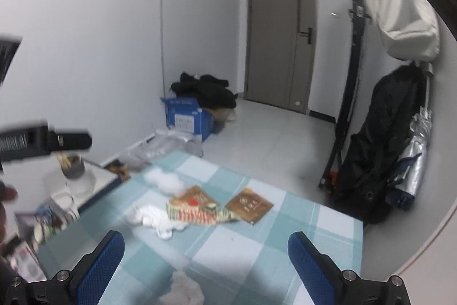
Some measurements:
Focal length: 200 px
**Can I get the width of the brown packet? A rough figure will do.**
0.06 metres

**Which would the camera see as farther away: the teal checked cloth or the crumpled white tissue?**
The teal checked cloth

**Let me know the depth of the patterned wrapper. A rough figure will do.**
0.31 metres

